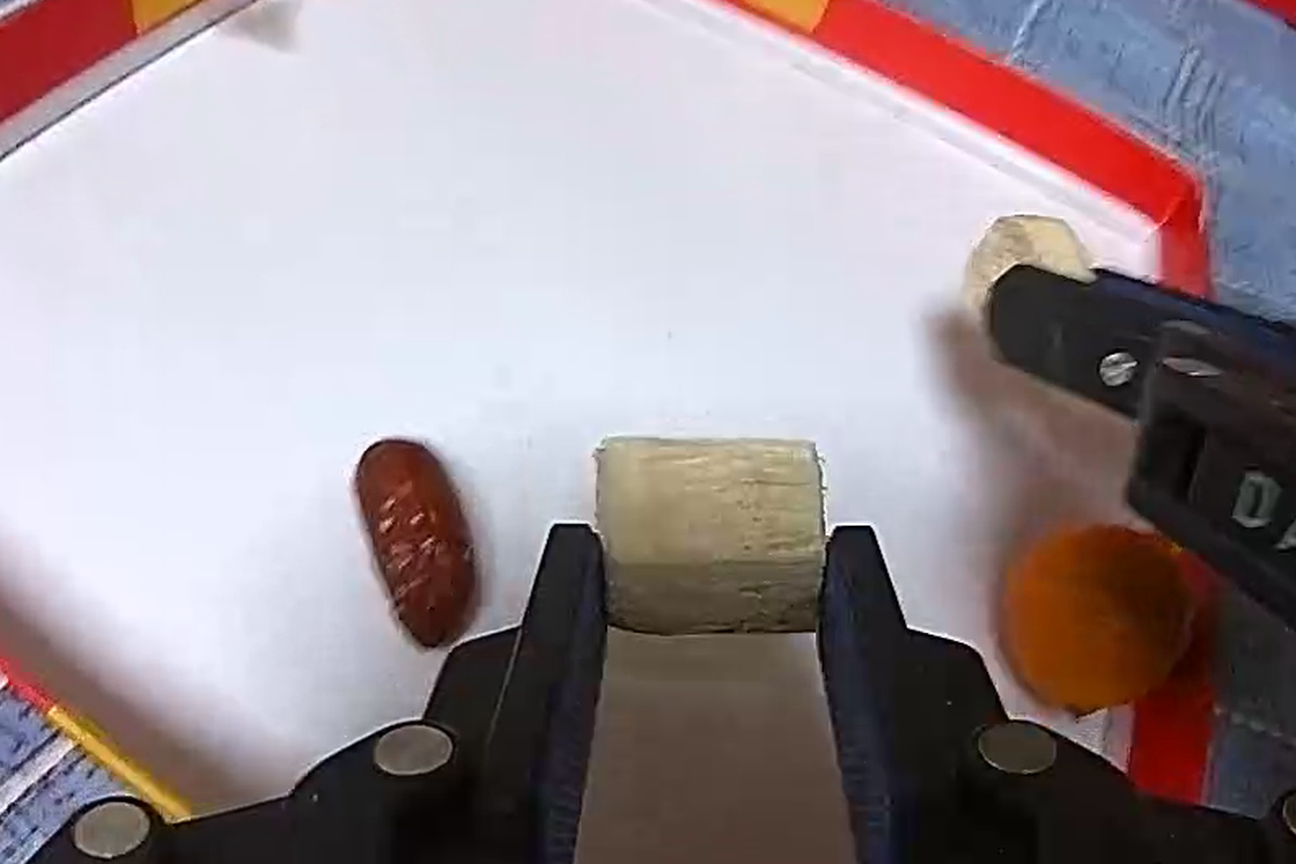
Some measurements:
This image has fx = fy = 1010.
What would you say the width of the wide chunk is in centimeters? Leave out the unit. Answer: 2.7
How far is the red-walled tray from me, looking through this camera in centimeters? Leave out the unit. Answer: 28.0
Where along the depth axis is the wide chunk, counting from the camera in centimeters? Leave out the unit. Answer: 11.4
